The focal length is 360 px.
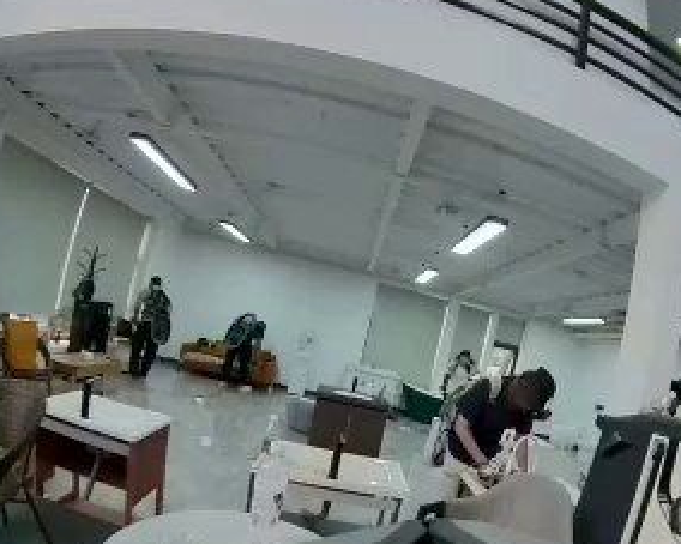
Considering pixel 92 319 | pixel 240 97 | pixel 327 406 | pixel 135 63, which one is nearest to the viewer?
pixel 135 63

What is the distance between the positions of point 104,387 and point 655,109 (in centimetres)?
626.8

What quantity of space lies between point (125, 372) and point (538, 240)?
5917 millimetres

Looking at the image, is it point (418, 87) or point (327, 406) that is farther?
point (327, 406)

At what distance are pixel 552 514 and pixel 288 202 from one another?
4661 mm

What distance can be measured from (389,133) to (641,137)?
1.724 metres

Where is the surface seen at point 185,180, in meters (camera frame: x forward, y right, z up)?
(3.973, -1.667, 0.997)

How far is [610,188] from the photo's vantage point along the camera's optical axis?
7.590 feet

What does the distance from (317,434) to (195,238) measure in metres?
3.581

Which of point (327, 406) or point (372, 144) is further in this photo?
point (327, 406)

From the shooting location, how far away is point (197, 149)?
3.890 meters

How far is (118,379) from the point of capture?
15.646 feet

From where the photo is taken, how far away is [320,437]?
11.778ft

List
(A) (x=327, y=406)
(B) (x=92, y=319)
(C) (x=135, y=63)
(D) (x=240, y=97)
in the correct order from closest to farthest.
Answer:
1. (C) (x=135, y=63)
2. (D) (x=240, y=97)
3. (A) (x=327, y=406)
4. (B) (x=92, y=319)

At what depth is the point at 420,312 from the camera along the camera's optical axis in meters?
5.119

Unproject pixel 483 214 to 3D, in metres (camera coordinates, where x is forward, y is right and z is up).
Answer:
(3.669, 1.476, 0.651)

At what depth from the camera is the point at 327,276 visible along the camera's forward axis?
5.490 meters

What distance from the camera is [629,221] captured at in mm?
2502

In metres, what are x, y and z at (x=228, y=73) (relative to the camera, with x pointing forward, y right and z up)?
(2.545, -0.820, 1.413)

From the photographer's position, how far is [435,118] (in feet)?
7.846

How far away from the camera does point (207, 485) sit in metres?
2.587

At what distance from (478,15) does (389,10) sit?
64.4cm

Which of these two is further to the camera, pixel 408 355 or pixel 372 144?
pixel 408 355
